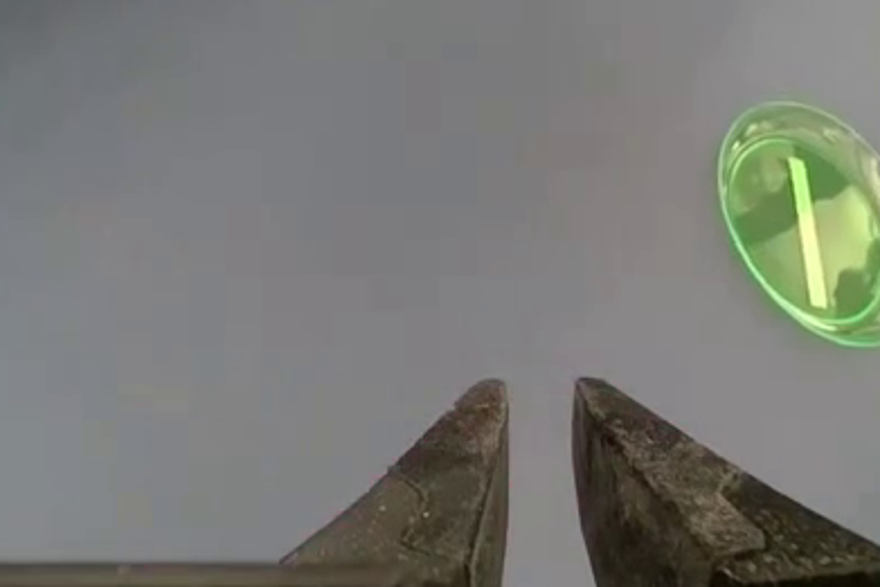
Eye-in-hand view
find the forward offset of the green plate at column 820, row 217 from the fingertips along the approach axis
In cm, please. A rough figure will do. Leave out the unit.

32

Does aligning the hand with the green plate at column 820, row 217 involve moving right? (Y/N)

Y

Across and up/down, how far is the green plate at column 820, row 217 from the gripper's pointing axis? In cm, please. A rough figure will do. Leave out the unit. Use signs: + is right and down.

(19, 5)

